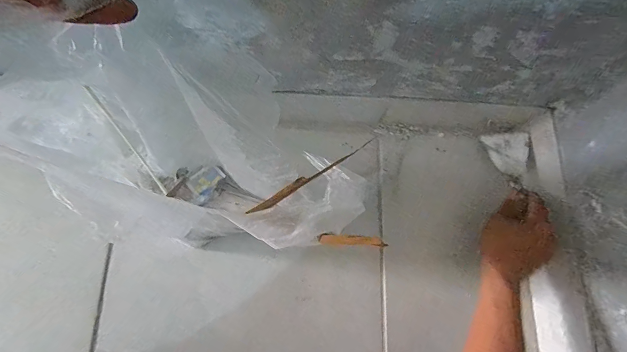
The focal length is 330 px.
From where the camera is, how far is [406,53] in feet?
1.185

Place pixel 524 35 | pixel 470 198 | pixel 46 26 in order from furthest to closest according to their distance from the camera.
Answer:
1. pixel 470 198
2. pixel 524 35
3. pixel 46 26

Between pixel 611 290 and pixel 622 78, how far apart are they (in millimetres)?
241

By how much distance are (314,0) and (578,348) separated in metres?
0.520

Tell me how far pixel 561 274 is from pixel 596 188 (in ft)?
0.415

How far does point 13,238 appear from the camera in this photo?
0.482 meters

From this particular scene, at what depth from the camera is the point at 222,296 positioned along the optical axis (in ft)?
1.544

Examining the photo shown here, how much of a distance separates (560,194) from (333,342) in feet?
1.238

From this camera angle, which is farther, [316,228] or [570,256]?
[570,256]

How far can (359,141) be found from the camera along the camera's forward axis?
54.0 cm

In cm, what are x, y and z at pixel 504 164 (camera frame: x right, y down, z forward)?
(29.6, -1.8, 50.4)

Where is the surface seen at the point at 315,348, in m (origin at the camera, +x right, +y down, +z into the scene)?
(0.003, 0.246, 0.464)

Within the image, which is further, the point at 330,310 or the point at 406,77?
the point at 330,310

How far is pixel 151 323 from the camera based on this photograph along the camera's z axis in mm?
457

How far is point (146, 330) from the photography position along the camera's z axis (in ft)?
1.492

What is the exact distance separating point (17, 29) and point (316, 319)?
446 mm

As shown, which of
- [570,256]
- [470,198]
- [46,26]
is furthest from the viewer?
[470,198]

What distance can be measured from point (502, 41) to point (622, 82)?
0.156 meters

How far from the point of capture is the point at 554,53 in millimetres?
351

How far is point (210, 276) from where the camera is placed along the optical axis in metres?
0.474

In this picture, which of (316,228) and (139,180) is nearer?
(316,228)

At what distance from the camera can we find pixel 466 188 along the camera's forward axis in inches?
19.99

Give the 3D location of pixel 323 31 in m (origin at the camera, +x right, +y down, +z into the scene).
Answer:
(0.010, -0.148, 0.333)
